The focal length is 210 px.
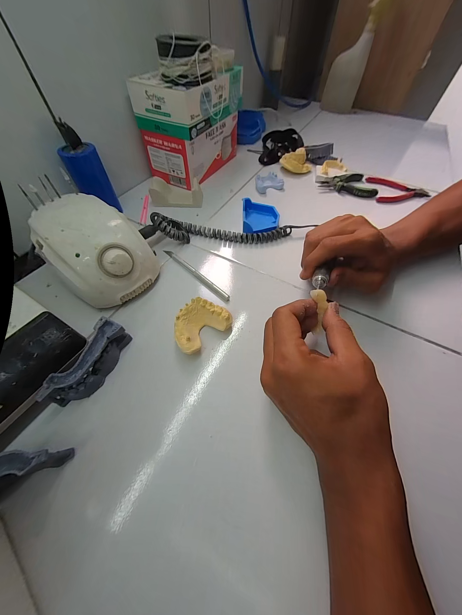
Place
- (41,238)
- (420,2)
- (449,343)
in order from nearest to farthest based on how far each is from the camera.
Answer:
(41,238) < (449,343) < (420,2)

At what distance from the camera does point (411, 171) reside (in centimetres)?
129.3

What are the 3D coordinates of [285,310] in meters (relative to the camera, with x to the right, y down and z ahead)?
(0.048, 0.003, 0.185)

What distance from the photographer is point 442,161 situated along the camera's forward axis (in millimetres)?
1224

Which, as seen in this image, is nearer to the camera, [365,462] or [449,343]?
[365,462]

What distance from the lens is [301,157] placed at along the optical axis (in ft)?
1.50

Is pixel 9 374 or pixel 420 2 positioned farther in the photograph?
pixel 420 2

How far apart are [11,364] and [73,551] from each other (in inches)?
6.78

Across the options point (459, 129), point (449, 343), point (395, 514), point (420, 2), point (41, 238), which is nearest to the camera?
point (395, 514)

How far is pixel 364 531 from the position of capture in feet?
0.40

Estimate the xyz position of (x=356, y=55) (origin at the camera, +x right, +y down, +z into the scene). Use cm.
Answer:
(37.0, -74.3, 61.8)

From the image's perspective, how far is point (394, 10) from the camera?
602 millimetres

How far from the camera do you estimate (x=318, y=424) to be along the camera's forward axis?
0.502 ft

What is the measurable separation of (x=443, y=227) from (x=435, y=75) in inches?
61.96

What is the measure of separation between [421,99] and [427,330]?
1.72 m

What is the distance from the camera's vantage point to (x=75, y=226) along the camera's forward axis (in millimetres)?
233

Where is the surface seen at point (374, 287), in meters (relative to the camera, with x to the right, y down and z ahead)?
(0.171, -0.024, 0.249)

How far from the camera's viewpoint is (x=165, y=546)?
0.774 feet

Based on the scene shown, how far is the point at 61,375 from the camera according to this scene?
0.19m

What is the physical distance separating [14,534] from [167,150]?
50.8cm

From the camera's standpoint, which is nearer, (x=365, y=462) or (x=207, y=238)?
(x=365, y=462)

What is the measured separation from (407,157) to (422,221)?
143.6 cm

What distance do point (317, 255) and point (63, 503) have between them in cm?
35.5
